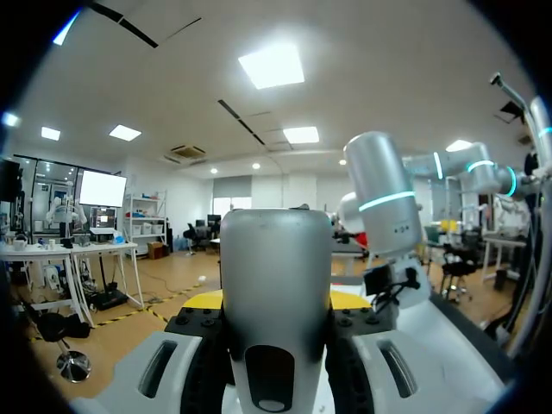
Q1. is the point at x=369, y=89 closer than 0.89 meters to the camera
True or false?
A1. false

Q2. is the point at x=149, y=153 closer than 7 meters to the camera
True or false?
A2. true

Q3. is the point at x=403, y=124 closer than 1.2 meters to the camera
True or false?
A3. false

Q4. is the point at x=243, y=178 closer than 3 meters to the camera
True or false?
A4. false

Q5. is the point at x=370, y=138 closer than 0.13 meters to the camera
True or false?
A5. false

